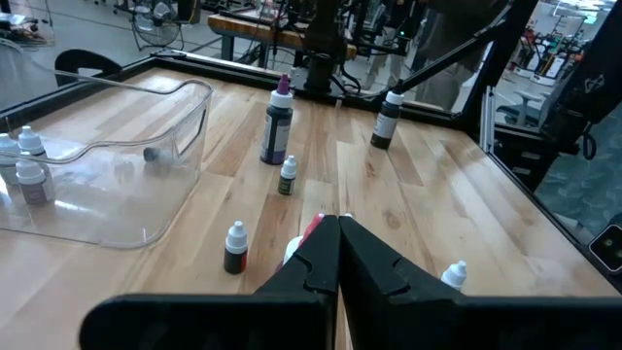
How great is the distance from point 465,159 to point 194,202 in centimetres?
48.7

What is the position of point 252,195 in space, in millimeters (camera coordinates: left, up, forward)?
(70, -20, 362)

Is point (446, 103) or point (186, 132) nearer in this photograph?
point (186, 132)

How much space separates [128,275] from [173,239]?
0.159 feet

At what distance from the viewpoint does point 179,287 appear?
24.1cm

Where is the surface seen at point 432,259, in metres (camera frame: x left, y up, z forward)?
(-0.125, -0.085, 0.330)

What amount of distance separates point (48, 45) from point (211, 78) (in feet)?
11.695

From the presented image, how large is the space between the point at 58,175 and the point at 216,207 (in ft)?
0.441

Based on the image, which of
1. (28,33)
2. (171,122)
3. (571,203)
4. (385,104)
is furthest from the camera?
(28,33)

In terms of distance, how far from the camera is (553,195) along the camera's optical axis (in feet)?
4.467

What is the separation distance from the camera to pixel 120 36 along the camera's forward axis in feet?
11.938

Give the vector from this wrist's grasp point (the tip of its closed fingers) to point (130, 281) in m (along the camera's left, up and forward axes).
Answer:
(0.149, -0.060, 0.128)

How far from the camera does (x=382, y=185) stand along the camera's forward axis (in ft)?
1.451

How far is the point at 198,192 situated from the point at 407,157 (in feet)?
1.163

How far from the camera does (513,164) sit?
2.388 ft

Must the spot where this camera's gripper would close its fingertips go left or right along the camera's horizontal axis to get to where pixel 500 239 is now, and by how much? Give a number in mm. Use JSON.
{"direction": "right", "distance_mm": 220}

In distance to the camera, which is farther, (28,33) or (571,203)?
(28,33)

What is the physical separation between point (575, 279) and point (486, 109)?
434 millimetres

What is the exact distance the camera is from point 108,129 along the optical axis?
16.75 inches

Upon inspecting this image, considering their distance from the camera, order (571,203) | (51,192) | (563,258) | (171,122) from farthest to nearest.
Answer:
(571,203)
(171,122)
(563,258)
(51,192)

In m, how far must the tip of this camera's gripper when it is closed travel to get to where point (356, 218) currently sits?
0.259

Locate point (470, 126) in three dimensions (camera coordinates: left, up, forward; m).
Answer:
(-0.367, 0.120, 0.731)

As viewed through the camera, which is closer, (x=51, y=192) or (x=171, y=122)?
(x=51, y=192)

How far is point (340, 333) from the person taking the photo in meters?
0.234

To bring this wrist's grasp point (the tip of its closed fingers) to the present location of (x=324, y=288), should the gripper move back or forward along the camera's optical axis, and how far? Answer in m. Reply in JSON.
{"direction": "back", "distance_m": 0.050}

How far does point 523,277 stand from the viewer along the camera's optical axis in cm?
33.2

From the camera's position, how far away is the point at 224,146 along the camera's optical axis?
0.450 metres
